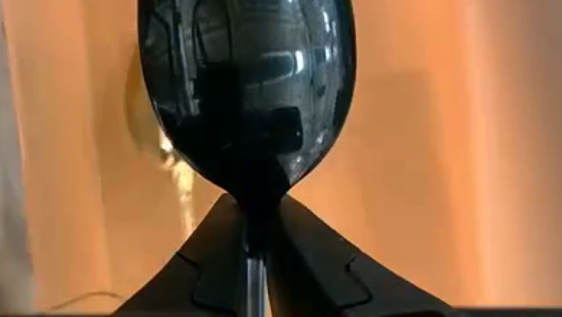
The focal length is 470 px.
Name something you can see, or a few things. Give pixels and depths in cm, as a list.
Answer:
- spoon (247, 42): 8.8 cm

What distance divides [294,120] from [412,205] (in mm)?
147

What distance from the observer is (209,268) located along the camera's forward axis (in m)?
0.069

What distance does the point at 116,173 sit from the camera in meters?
0.195

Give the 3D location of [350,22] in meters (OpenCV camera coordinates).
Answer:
(0.014, -0.029, 0.102)

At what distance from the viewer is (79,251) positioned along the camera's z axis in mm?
193

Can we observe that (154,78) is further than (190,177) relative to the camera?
No

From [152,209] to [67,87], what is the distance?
64 mm

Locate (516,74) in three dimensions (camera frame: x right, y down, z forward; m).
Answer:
(0.106, -0.039, 0.229)

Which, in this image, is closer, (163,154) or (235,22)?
(235,22)

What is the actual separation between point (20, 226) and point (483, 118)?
211mm

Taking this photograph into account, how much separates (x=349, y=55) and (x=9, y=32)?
0.153 m

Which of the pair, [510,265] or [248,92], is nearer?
[248,92]

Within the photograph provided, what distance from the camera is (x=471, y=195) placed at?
0.231 m

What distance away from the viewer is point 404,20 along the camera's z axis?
0.219 metres

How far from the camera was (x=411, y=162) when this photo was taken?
0.224 meters

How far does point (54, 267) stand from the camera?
0.191 metres

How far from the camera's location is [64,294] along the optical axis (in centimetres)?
19.3
